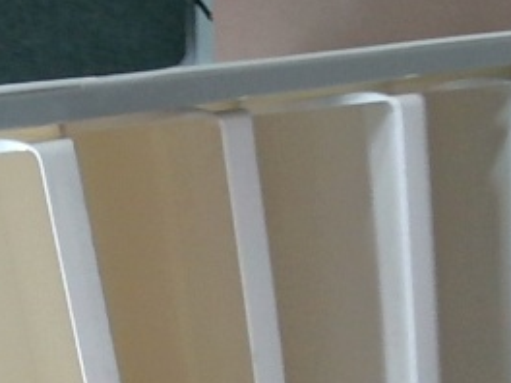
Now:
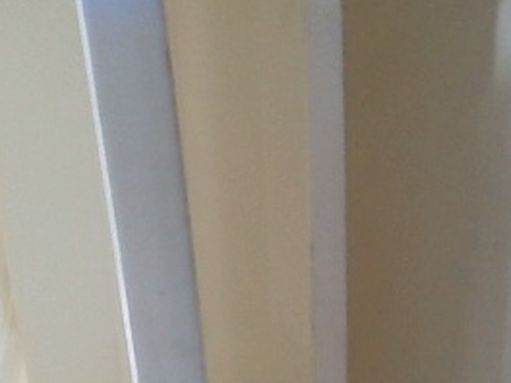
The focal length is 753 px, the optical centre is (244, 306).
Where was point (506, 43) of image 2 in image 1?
[382, 180]
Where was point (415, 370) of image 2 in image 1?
out of view
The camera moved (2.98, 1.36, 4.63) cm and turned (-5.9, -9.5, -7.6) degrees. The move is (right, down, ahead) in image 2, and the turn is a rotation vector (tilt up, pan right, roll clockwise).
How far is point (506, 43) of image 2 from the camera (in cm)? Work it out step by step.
Match in image 1: (382, 180)
Lens distortion: small
Corrected for the turn = (382, 180) rotated by (5.9, 9.5, 7.6) degrees = (543, 120)
Disparity in y = 120 − 43 = 77 px
Pixels from centre = 120 − 306 = -186 px
Depth = (focal length × move down − pixels from centre × move ahead) / disparity = (753 × 1.36 − (-186) × 4.63) / 77 = (1024.08 − (-861.18)) / 77 = 1885.26 / 77 = 24.5 cm
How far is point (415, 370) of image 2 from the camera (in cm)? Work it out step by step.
Match in image 1: out of view, so can't triangulate
Depth by eye ≈ 33.0 cm
